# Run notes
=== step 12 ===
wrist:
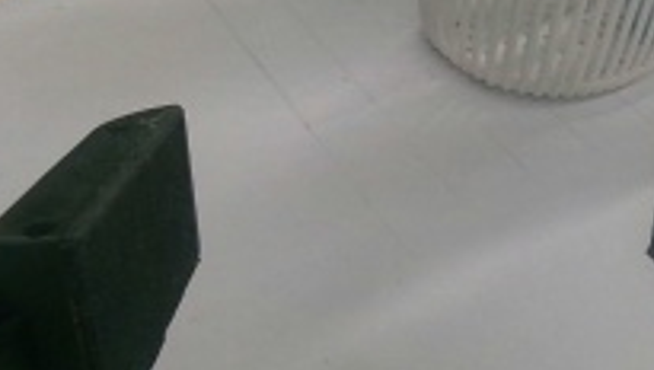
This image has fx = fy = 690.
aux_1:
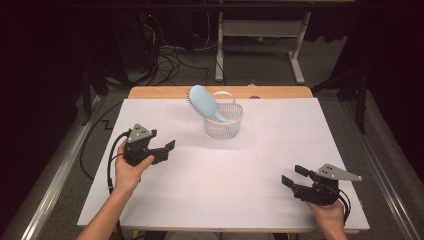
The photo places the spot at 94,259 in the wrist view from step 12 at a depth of 78 mm.
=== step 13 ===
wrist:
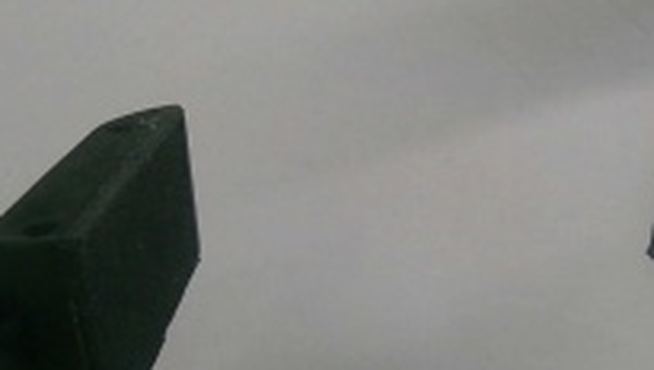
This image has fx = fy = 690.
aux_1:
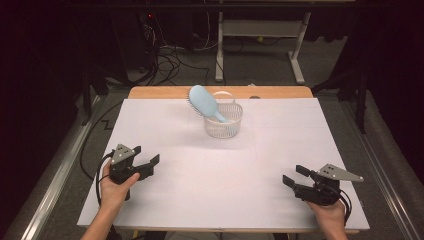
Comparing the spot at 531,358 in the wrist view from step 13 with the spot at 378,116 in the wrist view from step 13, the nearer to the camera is the spot at 531,358 in the wrist view from step 13.
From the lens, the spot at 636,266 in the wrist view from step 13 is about 180 mm away.
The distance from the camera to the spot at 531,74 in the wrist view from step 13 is 233 mm.
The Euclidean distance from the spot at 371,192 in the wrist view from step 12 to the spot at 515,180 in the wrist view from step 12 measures 54 mm.
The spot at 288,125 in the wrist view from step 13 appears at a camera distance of 215 mm.
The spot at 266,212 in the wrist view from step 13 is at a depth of 193 mm.
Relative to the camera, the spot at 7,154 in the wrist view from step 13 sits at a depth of 207 mm.
